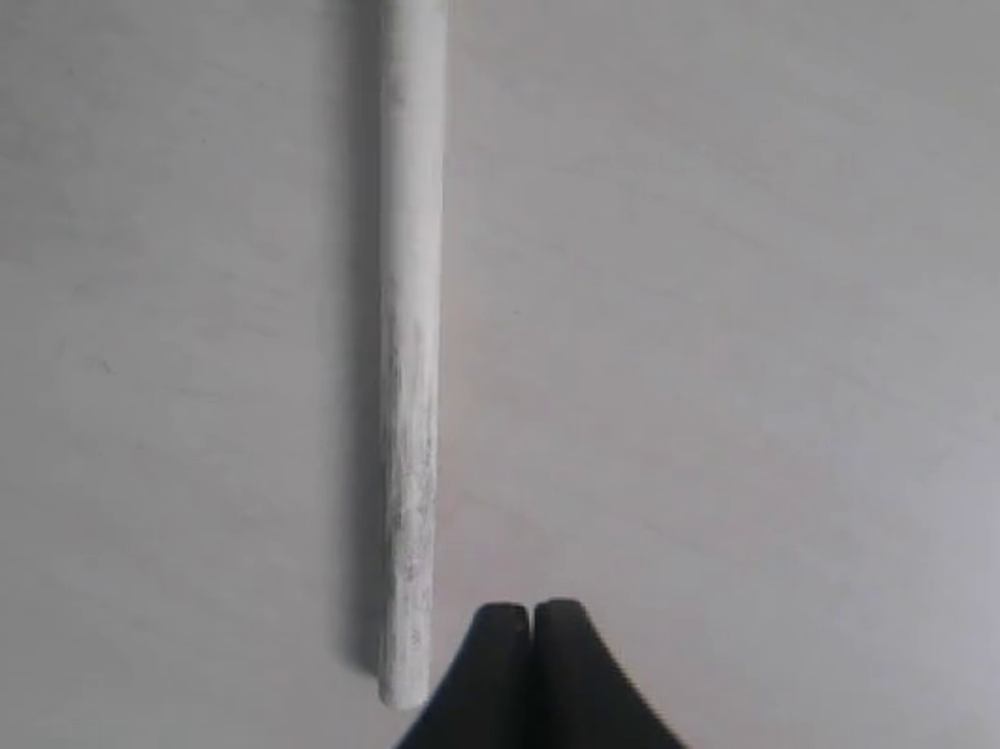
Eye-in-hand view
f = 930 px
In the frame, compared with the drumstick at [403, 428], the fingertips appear lower.
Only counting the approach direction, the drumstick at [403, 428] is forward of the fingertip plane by 0.110 m.
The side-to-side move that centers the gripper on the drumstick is 0.028 m to the left.
